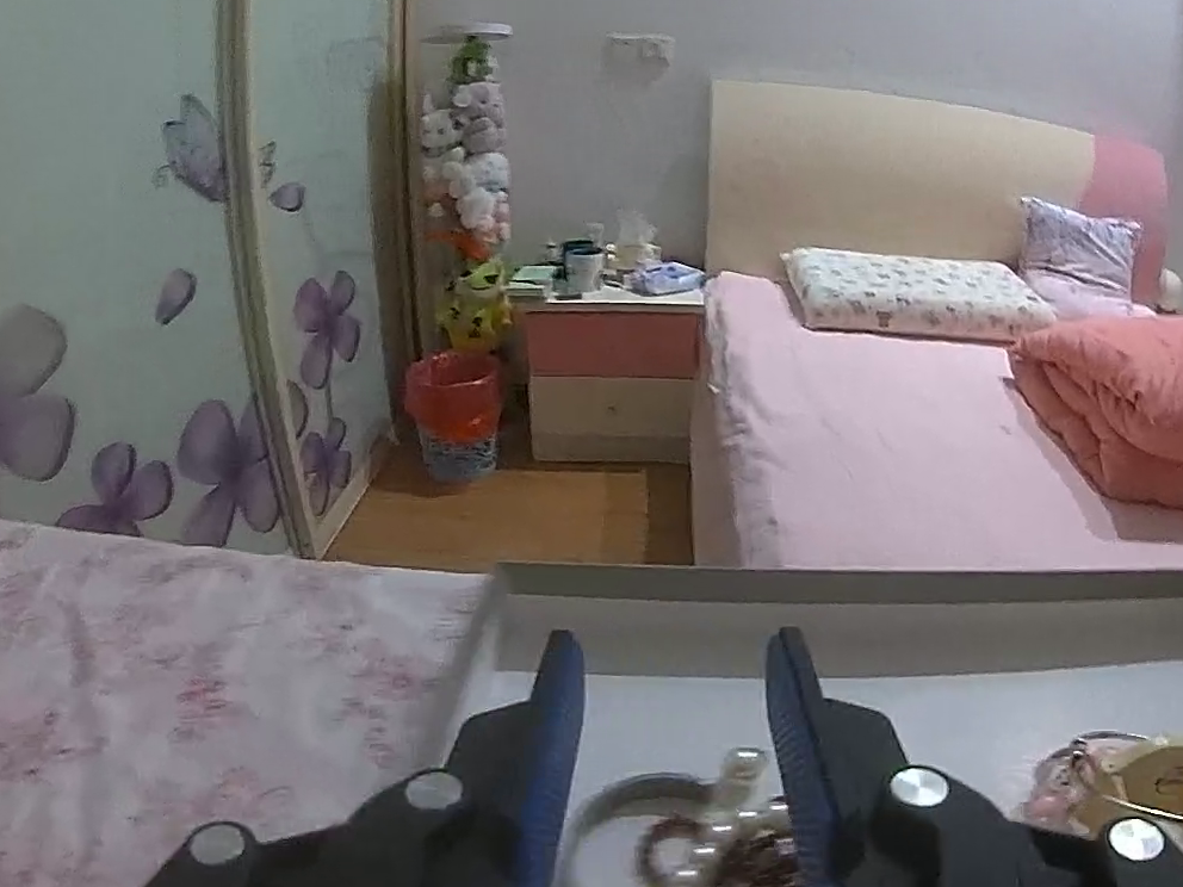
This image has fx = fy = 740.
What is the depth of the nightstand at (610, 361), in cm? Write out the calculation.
Physical size ≈ 45.5 cm
Edges: (610, 461), (611, 289)
Size in pixels = √((611 - 610)² + (461 - 289)²) = 172 px
Depth = focal length × physical size / size in pixels = 740 × 45.5 / 172 = 195.8 cm
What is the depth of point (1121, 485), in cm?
101.8
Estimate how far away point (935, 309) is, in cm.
160.9
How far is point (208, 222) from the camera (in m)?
1.061
